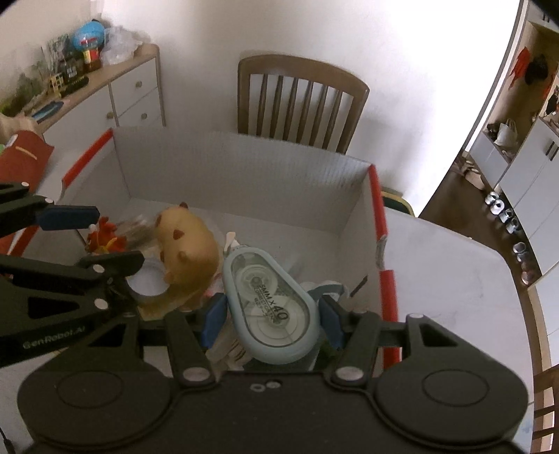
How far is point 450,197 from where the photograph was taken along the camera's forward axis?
1.718 metres

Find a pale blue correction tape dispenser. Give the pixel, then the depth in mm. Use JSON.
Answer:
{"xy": [269, 307], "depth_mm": 136}

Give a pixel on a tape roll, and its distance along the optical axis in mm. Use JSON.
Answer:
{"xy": [145, 283], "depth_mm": 189}

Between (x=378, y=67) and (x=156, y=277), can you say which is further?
(x=378, y=67)

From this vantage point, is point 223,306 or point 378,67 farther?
point 378,67

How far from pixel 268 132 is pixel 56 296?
1004mm

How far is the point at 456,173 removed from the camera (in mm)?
1966

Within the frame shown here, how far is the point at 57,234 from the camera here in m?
0.174

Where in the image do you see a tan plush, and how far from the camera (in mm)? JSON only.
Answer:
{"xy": [189, 244], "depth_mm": 188}

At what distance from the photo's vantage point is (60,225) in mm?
140

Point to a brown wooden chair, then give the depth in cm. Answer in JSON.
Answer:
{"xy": [304, 70], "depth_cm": 75.2}

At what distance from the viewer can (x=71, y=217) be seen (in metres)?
0.146

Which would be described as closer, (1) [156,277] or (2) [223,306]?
(2) [223,306]

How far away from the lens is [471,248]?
0.326 m

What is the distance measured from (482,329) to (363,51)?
2.844 feet

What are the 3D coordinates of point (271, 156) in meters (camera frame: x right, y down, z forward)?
(-0.003, -0.077, 0.234)

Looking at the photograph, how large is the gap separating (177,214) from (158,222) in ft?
0.063

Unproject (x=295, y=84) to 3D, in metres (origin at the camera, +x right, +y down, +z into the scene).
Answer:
(0.073, -0.555, 0.814)

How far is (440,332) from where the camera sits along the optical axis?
0.071 metres

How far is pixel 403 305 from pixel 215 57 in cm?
96.6

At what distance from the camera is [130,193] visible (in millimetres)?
296
